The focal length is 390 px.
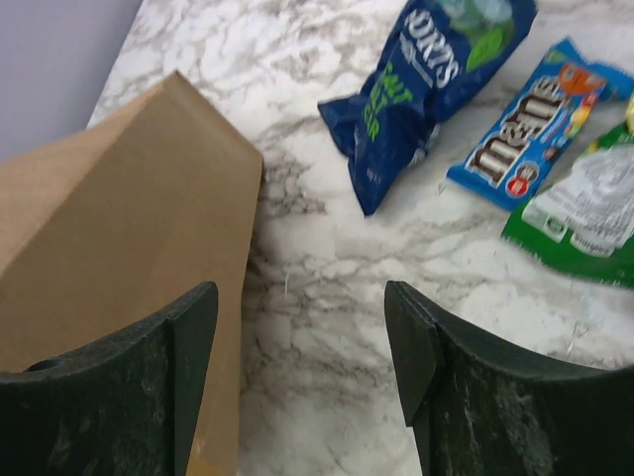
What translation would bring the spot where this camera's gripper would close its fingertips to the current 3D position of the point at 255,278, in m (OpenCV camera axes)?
(-0.056, 0.019, 0.234)

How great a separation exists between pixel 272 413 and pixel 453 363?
0.946ft

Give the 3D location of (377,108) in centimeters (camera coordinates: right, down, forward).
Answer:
(4.4, -9.8, 29.0)

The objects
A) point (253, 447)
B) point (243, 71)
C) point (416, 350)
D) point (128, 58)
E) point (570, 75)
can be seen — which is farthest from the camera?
point (128, 58)

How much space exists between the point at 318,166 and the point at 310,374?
0.192 m

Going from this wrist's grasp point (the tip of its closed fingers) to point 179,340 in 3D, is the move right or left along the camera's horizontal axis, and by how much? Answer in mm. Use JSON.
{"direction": "left", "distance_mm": 30}

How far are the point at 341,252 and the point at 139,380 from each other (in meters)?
0.267

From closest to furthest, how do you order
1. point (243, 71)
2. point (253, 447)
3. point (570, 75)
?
1. point (570, 75)
2. point (253, 447)
3. point (243, 71)

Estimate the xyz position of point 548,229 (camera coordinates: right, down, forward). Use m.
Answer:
(0.140, -0.006, 0.237)

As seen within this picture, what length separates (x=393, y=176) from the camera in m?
0.299

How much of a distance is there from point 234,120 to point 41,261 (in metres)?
0.329

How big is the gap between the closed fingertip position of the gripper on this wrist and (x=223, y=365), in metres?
0.117

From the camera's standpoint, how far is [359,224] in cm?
33.9

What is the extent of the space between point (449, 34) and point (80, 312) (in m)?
0.291

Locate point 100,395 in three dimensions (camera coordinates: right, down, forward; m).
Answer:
(-0.037, 0.027, 0.066)

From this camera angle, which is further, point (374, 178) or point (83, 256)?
point (374, 178)

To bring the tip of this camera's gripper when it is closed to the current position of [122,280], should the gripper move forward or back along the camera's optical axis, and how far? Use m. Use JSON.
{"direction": "forward", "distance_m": 0.061}

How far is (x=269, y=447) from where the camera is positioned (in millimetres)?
324

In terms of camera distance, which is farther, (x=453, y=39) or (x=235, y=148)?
(x=235, y=148)

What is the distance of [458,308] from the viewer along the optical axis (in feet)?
0.912

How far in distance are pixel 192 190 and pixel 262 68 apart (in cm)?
24.5

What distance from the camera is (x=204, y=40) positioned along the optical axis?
0.555 m

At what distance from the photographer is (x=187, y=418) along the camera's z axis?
0.365 feet

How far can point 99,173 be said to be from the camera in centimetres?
22.6

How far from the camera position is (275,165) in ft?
1.349

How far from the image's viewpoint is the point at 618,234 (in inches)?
8.19

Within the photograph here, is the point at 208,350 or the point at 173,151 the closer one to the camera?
the point at 208,350
